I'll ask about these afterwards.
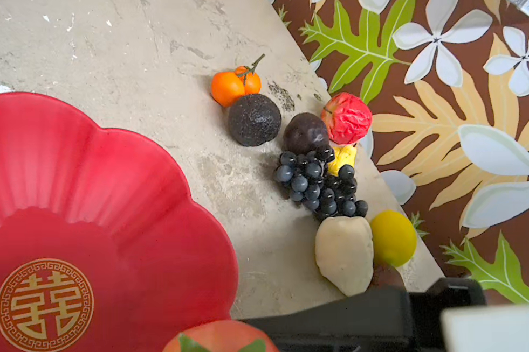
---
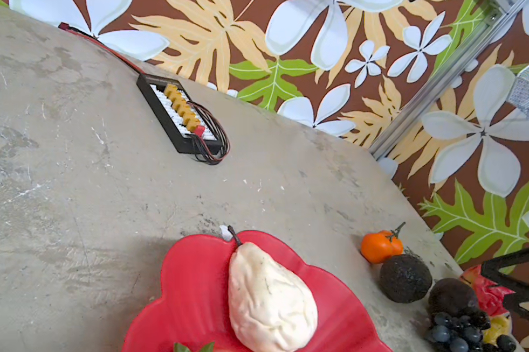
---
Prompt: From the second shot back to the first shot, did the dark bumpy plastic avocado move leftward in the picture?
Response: Yes

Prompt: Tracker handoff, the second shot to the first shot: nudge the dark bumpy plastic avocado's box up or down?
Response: Up

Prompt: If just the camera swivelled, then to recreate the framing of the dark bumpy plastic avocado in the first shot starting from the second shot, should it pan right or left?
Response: Right

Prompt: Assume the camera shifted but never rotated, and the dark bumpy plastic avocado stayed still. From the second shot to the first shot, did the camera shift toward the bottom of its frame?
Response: Yes

